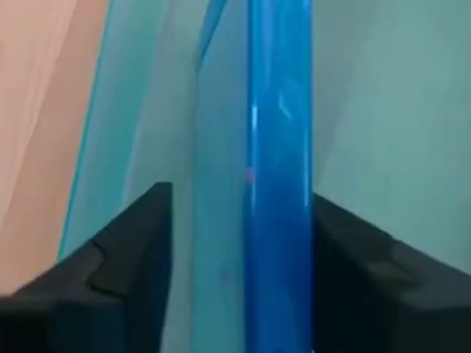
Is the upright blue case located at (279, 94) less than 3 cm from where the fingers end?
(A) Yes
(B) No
B
